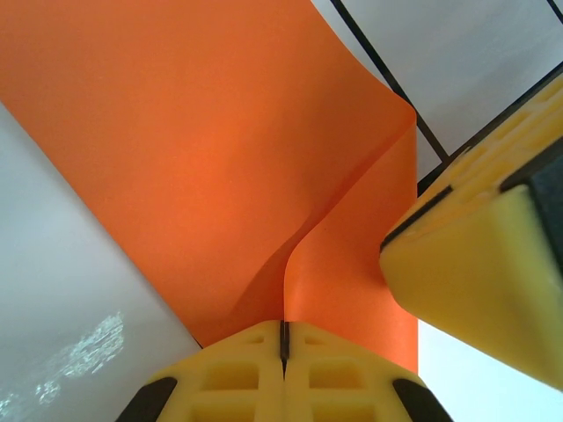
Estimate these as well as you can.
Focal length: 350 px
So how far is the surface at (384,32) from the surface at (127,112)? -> About 9.4 cm apart.
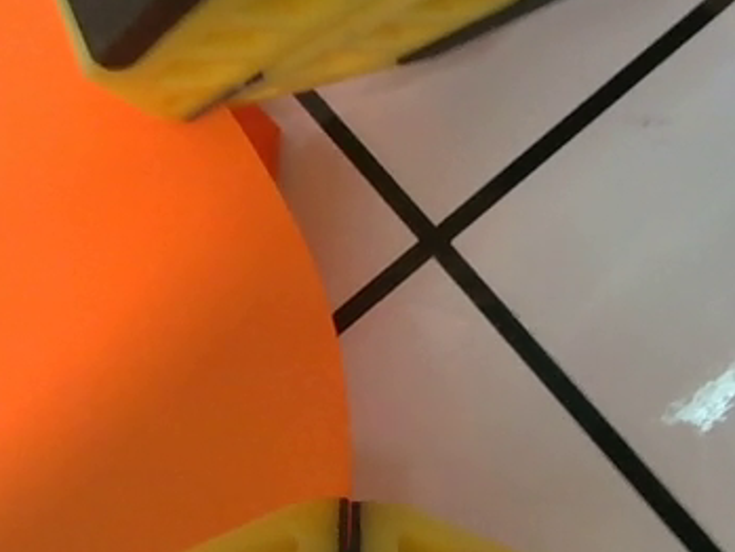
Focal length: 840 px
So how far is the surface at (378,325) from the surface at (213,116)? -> About 4.6 cm apart.
